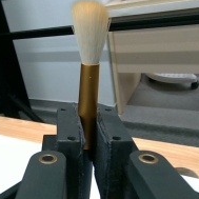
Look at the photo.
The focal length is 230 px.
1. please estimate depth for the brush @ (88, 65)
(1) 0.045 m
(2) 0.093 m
(2) 0.093 m
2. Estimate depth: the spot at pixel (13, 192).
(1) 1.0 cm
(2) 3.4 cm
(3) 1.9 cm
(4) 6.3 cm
(4) 6.3 cm
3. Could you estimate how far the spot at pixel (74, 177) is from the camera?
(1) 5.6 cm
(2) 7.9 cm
(2) 7.9 cm
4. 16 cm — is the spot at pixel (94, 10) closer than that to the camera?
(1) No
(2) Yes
(2) Yes
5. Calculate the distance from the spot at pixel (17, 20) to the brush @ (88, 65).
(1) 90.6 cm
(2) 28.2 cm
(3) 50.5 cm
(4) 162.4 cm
(4) 162.4 cm
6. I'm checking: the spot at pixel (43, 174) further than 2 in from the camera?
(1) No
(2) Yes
(2) Yes
